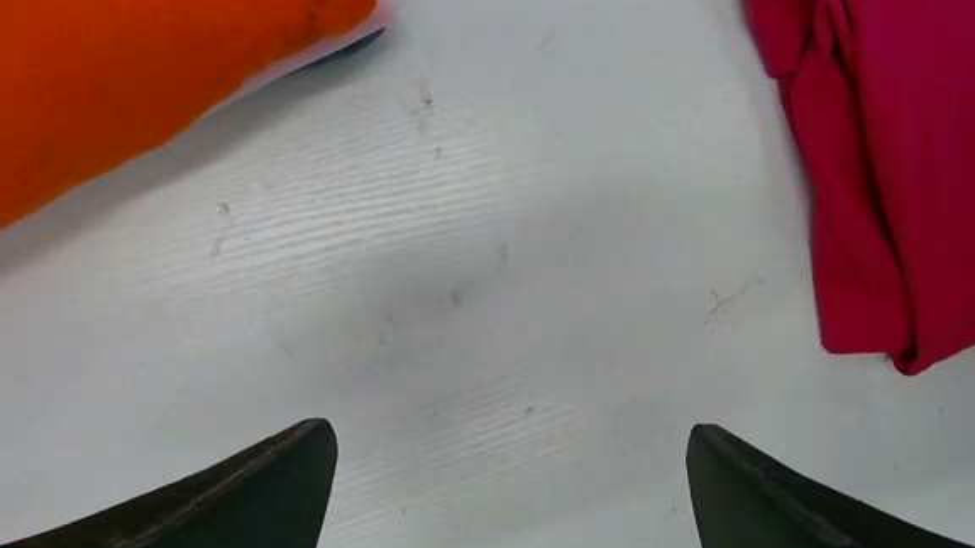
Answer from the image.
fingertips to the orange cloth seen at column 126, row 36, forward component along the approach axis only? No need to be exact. The along-axis distance from the fingertips to the orange cloth seen at column 126, row 36 works out to 11 centimeters.
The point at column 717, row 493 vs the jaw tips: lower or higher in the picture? The point at column 717, row 493 is lower in the picture.
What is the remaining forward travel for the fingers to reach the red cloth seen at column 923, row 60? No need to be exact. Along the tool axis, the red cloth seen at column 923, row 60 sits beyond the tool tip by 22 centimeters.
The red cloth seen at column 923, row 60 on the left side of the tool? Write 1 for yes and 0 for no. 0
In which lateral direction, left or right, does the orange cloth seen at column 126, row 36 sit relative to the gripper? The orange cloth seen at column 126, row 36 is positioned to the gripper's left.
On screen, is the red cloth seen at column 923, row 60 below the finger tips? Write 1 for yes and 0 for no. 0.
